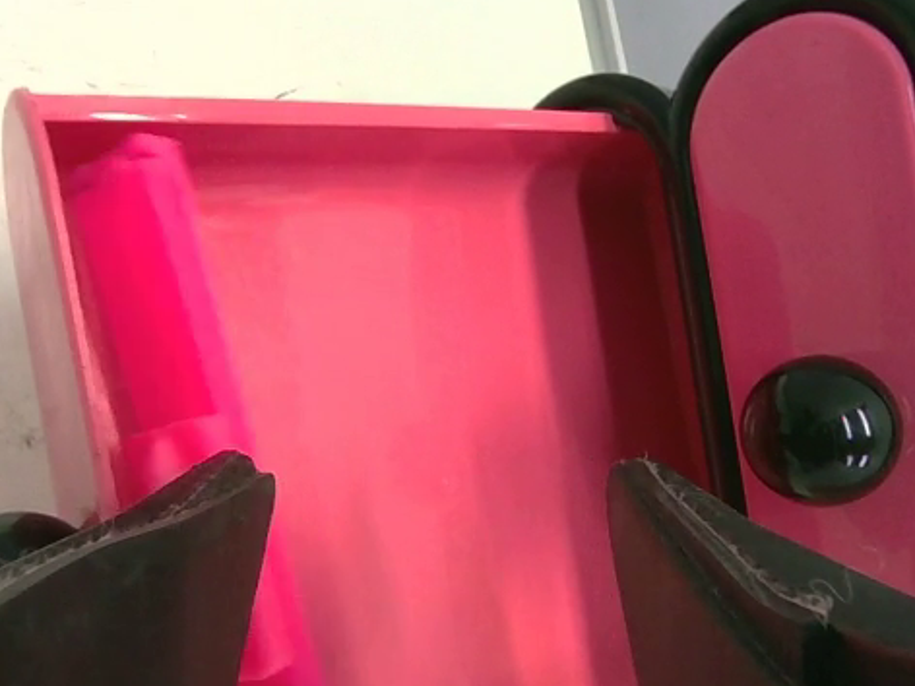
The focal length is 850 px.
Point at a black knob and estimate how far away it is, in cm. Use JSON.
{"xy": [819, 419], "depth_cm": 16.4}
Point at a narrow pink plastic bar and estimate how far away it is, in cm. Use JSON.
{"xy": [128, 194], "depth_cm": 15.1}
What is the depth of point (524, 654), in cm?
21.4
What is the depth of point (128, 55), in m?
0.24
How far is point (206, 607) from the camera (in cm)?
11.2
